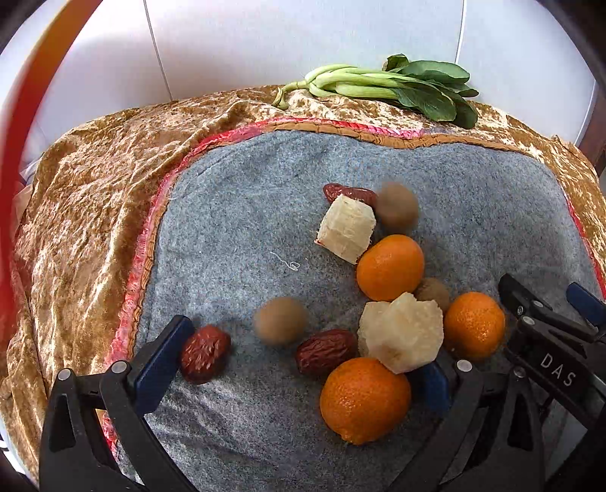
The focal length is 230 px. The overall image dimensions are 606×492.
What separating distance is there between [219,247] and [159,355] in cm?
6.4

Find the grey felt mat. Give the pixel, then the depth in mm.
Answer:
(246,227), 123 mm

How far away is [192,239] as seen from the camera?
4.72 inches

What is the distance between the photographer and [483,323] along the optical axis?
0.223ft

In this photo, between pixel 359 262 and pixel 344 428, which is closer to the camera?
pixel 344 428

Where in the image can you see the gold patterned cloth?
(83, 197)

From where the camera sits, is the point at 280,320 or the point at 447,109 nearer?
the point at 280,320

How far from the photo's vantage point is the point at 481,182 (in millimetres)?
120

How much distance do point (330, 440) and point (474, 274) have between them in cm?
11.4

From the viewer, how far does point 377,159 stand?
13.9 cm

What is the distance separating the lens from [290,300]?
0.098m

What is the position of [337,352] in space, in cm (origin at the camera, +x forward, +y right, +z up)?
(8.5, 1.8, -4.2)

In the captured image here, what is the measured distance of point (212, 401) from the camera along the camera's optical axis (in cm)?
8.1

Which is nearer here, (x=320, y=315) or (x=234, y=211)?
(x=320, y=315)

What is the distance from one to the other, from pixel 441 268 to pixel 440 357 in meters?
0.057

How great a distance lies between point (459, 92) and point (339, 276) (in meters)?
0.222

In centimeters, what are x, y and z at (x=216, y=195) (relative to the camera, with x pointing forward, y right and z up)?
(12.9, -4.4, 3.1)

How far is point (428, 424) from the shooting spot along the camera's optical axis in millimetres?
66

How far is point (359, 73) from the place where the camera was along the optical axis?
7.91 inches
